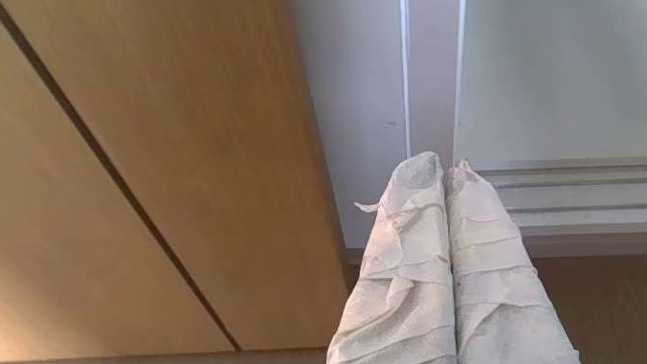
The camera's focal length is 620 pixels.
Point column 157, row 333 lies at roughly 75cm from the camera.
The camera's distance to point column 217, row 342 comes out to 78cm.
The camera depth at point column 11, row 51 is 39cm.
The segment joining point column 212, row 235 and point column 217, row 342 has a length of 26cm.
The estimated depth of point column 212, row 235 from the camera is 57cm.
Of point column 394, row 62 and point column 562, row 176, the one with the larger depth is point column 562, row 176.
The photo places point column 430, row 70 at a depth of 58cm.
